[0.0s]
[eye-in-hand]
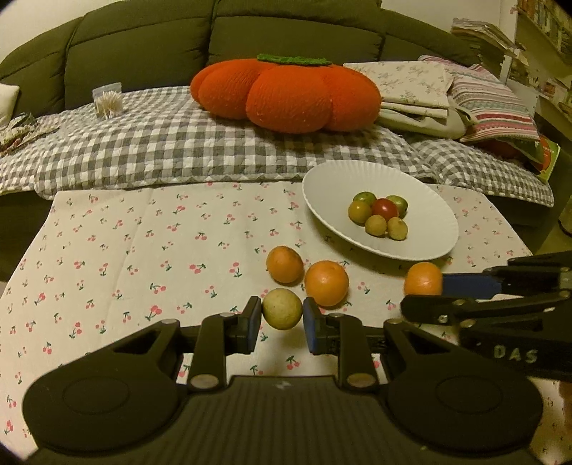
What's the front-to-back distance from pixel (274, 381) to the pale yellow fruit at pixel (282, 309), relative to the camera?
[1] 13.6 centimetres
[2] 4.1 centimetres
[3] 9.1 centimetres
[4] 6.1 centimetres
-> 3
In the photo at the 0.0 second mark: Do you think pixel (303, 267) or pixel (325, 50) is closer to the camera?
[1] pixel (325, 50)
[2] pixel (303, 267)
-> 2
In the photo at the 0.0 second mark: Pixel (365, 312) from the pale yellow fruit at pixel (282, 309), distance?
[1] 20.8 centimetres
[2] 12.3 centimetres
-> 2
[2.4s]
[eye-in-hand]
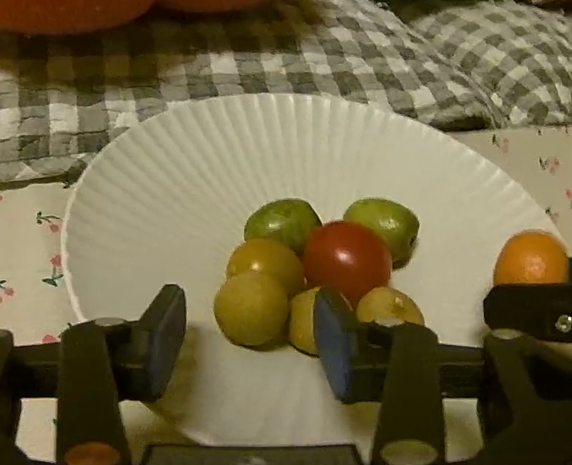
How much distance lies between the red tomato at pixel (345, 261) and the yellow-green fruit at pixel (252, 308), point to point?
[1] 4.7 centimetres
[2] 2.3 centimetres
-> 1
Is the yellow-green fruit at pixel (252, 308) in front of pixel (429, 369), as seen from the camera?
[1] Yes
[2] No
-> 2
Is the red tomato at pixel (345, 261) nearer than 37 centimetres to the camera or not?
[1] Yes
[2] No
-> 1
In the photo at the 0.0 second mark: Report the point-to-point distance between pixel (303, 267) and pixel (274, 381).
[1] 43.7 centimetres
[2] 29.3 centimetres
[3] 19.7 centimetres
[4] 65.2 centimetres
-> 3
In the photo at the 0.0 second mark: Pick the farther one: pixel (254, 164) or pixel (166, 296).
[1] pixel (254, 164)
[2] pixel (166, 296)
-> 1
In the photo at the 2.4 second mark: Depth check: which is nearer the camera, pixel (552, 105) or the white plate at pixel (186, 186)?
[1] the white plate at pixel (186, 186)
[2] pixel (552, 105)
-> 1
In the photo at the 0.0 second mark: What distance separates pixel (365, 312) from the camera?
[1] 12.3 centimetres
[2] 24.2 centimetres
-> 2
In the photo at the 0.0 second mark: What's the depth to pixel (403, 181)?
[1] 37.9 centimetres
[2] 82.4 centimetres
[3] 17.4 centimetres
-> 1
